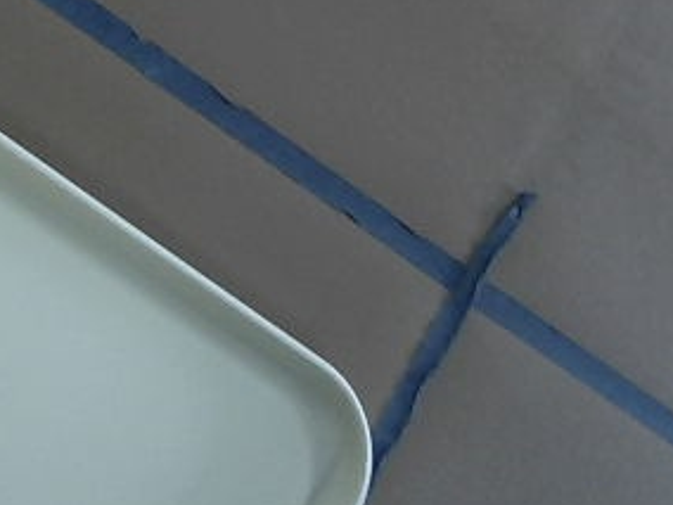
### Judging from the image, how far is point (x=522, y=233) from point (x=103, y=475) in mm?
approx. 159 mm

### Going by depth from the camera, is point (x=103, y=475) the nearer one relative to point (x=522, y=233)? Write 1 for yes and 0 for no.
1

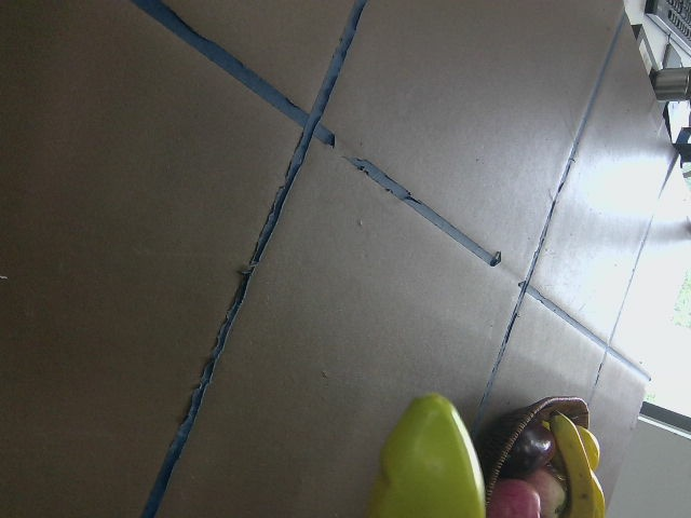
### Judging from the image, how far is point (x=333, y=435) from point (x=354, y=405) in mm?
approx. 31 mm

### Going by depth from the camera, is point (x=109, y=480) the nearer one relative to point (x=333, y=435)? Write 1 for yes and 0 for no.
1

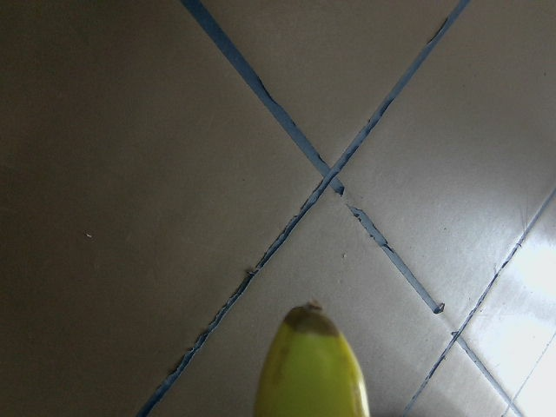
### Judging from the image, how far is point (x=387, y=259) from point (x=429, y=386) in mm?
approx. 277 mm

### Going by depth from the camera, is point (x=429, y=386) the nearer one relative to point (x=173, y=116)? Write 1 for yes and 0 for no.
0

